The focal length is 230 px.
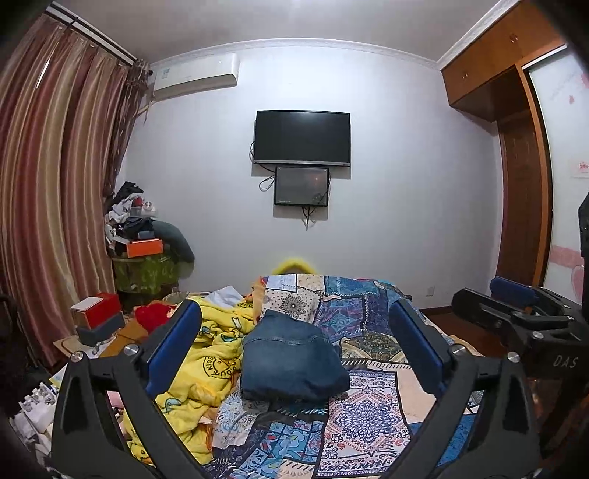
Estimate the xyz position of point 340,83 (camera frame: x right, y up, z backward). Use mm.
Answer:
(382, 1286, -1554)

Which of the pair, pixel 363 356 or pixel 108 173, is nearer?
pixel 363 356

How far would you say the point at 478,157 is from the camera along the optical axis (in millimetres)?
1590

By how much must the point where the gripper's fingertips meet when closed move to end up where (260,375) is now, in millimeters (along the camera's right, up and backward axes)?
(-78, -272, -304)

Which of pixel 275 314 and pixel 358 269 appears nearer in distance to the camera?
pixel 275 314

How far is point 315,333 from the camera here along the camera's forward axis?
57.7 centimetres

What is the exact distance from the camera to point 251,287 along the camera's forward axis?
1817mm

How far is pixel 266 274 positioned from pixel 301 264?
0.30 meters

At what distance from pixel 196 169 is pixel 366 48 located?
1.93 metres

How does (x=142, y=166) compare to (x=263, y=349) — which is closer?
(x=263, y=349)

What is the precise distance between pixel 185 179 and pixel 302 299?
4.770 ft

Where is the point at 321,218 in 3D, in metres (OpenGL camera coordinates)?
(0.199, 0.146, -1.718)

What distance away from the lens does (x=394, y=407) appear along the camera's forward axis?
362 mm

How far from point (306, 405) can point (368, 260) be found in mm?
1468

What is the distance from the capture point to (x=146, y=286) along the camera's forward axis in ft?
4.44

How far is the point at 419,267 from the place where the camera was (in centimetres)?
175.3

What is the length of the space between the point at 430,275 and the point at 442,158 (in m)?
1.05

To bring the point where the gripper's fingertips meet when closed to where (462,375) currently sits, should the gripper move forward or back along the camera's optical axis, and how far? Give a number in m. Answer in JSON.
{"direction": "back", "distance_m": 0.080}

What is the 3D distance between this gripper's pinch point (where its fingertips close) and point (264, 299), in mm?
739

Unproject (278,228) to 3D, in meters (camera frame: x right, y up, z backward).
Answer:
(-0.127, 0.071, -1.741)

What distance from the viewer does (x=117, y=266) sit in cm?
133.8

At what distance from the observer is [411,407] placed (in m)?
0.35

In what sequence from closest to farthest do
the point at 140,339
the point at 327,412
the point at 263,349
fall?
the point at 327,412 < the point at 263,349 < the point at 140,339

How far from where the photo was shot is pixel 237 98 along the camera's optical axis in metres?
1.60

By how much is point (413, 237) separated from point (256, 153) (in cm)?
143.2

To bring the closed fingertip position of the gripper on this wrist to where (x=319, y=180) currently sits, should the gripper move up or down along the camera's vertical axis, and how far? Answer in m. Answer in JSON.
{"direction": "up", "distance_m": 0.446}

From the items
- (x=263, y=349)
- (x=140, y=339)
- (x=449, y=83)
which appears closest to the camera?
(x=263, y=349)
